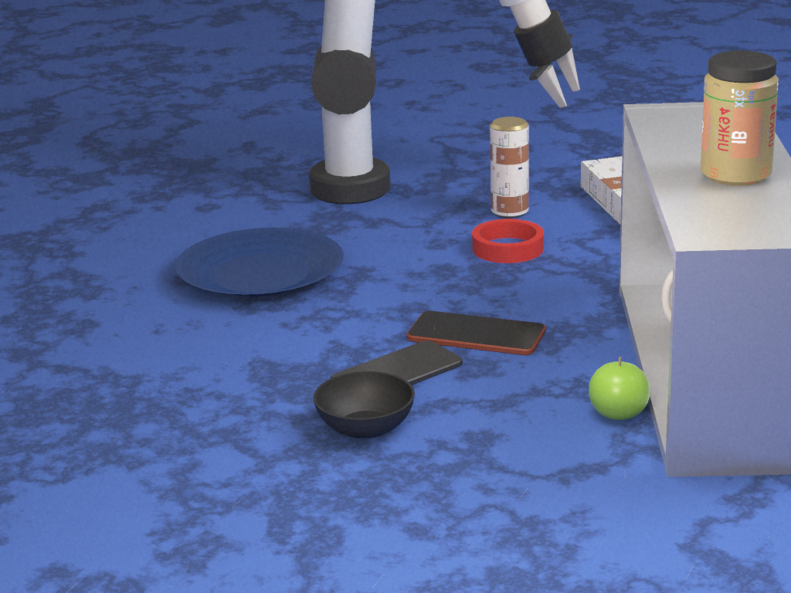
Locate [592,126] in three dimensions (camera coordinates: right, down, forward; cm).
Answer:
(32.0, -27.6, 254.5)

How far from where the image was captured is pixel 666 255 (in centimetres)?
192.5

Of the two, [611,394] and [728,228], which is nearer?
[728,228]

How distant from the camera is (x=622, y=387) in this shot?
5.354 ft

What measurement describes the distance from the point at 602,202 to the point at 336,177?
383 mm

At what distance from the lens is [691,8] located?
319.7 cm

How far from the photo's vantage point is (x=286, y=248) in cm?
210.6

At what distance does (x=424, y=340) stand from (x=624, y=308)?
25.4 centimetres

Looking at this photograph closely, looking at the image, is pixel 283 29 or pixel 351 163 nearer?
pixel 351 163

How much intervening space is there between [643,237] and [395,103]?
2.875ft

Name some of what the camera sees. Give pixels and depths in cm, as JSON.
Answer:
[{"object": "phone", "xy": [477, 332], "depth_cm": 185.2}]

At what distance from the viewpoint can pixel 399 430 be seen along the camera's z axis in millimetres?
1663

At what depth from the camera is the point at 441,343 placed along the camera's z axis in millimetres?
1840

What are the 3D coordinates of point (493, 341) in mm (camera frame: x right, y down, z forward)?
(114, 53, 1828)

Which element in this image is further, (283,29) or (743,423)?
(283,29)

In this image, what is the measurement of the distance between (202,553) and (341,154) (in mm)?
915

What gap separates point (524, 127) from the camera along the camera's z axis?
2147 millimetres

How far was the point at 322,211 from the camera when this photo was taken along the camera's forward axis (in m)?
2.245
